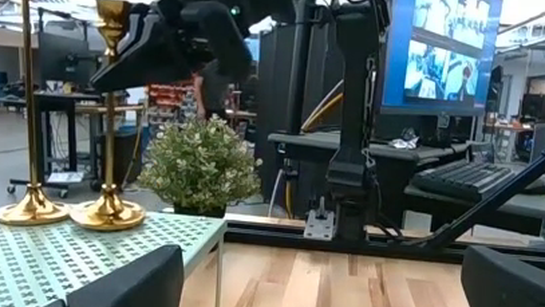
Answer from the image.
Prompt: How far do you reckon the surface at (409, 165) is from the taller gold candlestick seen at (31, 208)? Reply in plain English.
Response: Close to 104.5 cm.

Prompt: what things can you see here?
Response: there are two gold candlesticks, a leafy plant, a pale green patterned table, black robot arm parts, a keyboard and a screen.

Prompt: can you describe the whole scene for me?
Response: it's a workshop or lab with black robotic equipment standing around a light wood surface. on the left, a pale green patterned table holds two shiny gold candlesticks, with a bushy green plant next to it. further back there are desks, a lit screen on the right and someone partly hidden behind the equipment.

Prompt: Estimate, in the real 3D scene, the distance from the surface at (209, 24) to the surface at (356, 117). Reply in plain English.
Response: roughly 37.8 cm

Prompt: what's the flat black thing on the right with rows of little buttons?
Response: a computer keyboard

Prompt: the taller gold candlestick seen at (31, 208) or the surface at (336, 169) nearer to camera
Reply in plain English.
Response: The nearer one is the taller gold candlestick seen at (31, 208).

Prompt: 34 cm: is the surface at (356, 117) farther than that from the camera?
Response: yes

